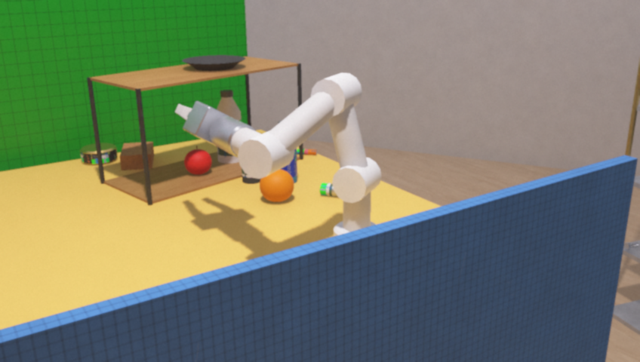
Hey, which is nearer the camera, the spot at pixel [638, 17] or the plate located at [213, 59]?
The plate located at [213, 59]
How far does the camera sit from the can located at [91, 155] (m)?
About 1.50 metres
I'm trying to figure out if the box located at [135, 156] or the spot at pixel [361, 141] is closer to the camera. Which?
The spot at pixel [361, 141]
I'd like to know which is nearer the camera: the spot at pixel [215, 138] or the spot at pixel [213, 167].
The spot at pixel [215, 138]
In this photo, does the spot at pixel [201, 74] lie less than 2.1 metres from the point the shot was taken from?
Yes
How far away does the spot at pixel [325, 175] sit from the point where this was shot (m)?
About 1.42 metres
